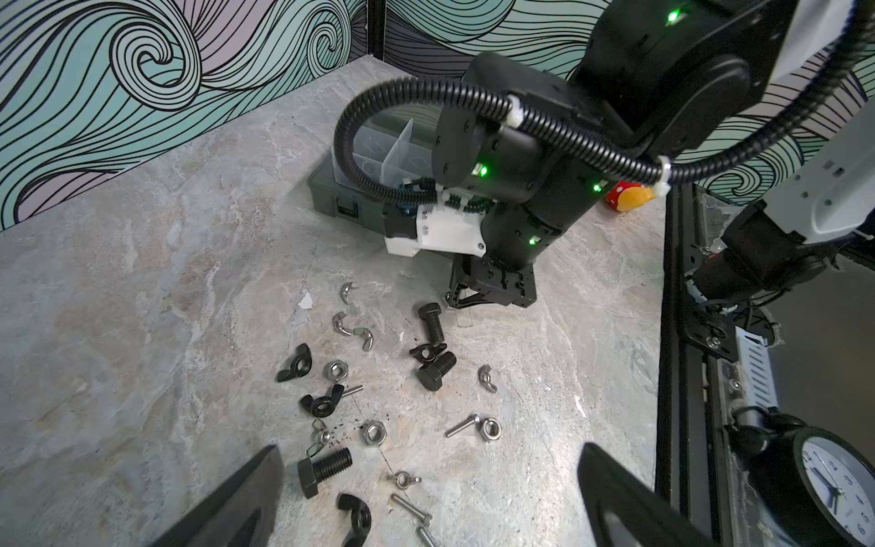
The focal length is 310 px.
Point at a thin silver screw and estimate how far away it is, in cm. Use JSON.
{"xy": [472, 420], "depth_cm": 30.1}
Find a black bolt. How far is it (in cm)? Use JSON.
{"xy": [314, 472], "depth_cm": 24.7}
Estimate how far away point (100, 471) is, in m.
0.23
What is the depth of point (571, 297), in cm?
41.2
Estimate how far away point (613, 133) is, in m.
0.17
